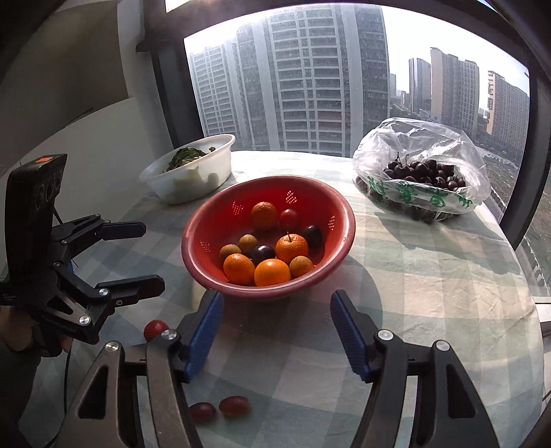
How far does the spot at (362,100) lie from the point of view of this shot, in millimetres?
424
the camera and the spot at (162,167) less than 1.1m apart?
yes
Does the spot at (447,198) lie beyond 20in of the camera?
no
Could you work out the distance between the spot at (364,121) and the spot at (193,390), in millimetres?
631
